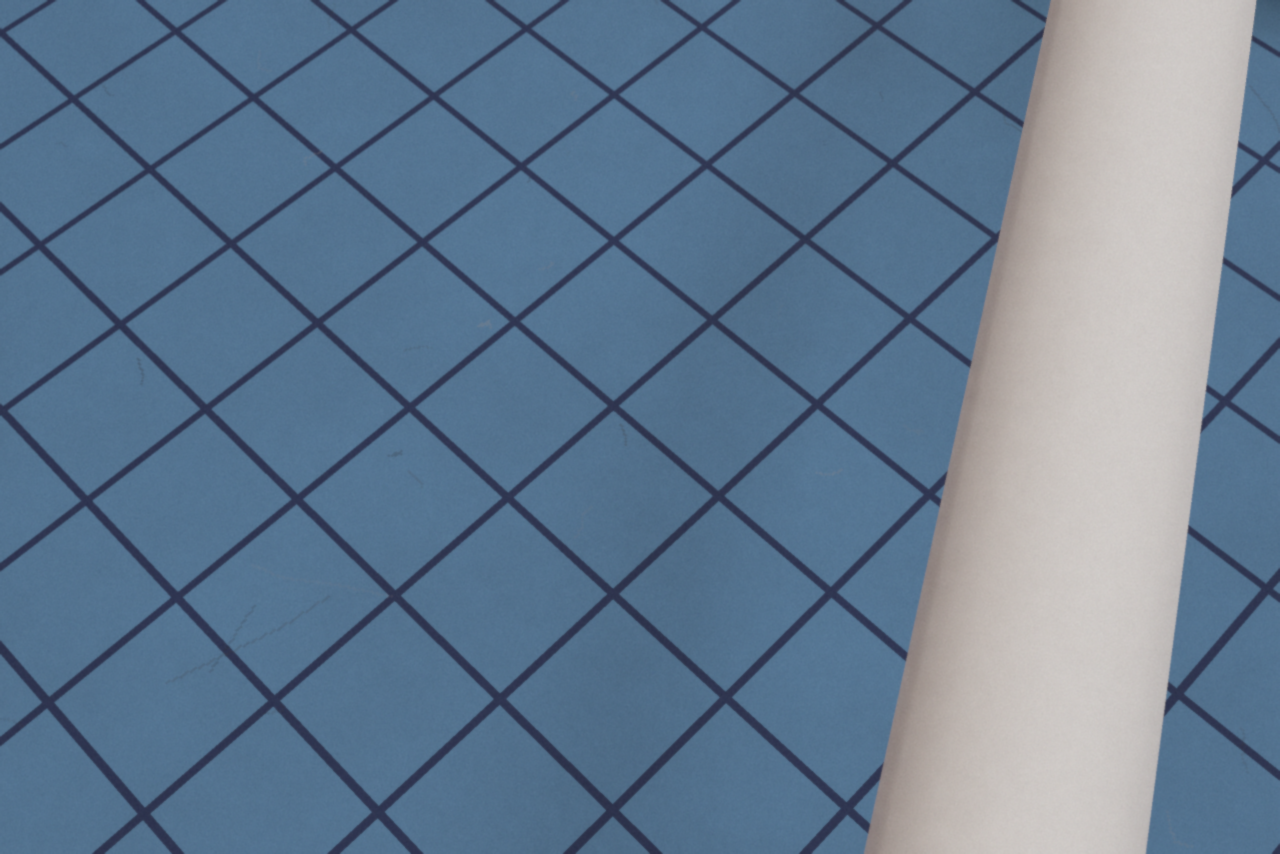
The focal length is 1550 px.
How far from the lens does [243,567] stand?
339mm

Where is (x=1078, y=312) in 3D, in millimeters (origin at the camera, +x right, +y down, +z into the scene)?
(32, -8, 112)

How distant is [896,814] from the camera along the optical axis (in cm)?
9.8

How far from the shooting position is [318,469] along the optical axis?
0.35 m

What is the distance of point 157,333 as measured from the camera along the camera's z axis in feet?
1.21

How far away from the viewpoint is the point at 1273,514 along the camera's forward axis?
0.34m

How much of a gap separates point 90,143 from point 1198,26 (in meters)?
0.33

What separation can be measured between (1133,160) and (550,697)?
0.23 m

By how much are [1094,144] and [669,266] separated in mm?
260

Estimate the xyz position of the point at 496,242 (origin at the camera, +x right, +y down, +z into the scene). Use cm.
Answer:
(-3.5, -4.6, 38.2)

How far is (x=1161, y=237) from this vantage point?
0.12m

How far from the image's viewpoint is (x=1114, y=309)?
0.368 feet

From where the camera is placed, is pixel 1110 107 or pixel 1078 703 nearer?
pixel 1078 703

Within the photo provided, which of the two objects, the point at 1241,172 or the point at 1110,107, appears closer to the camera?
the point at 1110,107

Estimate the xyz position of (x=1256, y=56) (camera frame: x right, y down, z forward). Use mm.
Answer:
(164, -99, 411)

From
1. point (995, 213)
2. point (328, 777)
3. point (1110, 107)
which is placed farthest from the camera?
point (995, 213)

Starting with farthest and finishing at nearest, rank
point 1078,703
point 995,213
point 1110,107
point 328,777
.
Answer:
point 995,213 > point 328,777 > point 1110,107 > point 1078,703

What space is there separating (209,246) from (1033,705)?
31.9 cm

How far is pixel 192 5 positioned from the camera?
42.2 centimetres

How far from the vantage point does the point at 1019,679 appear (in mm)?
98

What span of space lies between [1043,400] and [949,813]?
0.03m

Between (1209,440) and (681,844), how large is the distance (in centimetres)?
15.3
